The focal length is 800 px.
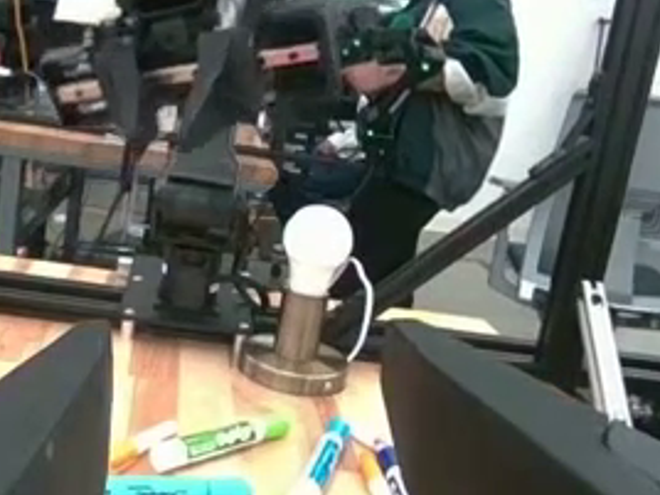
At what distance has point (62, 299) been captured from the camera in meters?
0.748

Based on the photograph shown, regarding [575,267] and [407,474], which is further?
[575,267]

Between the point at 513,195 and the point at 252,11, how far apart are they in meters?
0.376

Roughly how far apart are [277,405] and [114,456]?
17.7 cm

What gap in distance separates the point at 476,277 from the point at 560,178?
118.88 inches

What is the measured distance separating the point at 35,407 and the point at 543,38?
4.595 m

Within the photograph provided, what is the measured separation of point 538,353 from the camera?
82.6 centimetres

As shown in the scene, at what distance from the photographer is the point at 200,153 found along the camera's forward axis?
717 mm

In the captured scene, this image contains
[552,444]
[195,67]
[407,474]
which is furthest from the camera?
[195,67]

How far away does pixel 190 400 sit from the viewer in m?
0.625

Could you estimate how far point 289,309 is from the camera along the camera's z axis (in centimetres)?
69.9

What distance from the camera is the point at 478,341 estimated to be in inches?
33.45

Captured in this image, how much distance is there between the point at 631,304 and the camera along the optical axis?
2.558 meters

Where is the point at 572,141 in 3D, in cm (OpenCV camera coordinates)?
(21.5, -9.7, 77.5)

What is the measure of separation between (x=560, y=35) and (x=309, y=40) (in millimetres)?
4197

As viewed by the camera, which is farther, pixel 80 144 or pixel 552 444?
pixel 80 144

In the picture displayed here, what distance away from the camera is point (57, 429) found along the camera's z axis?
72 millimetres

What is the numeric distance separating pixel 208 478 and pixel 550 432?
47.4cm

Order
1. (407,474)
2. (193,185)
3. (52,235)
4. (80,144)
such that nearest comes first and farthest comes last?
(407,474) < (193,185) < (80,144) < (52,235)

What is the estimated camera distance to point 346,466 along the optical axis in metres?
0.576

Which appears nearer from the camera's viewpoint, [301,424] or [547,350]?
[301,424]

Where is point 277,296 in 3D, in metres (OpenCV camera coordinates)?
(-0.057, 0.050, 0.824)

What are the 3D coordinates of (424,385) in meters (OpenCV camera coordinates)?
(0.010, 0.016, 0.097)
